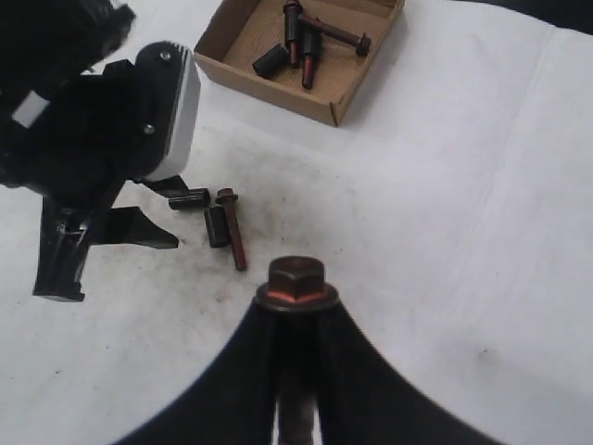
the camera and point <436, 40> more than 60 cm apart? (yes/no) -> No.
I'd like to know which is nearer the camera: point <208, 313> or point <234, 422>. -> Point <234, 422>.
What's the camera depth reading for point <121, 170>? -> 23.8 cm.
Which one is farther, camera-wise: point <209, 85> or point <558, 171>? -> Point <209, 85>.
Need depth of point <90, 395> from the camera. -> 38.2 cm.
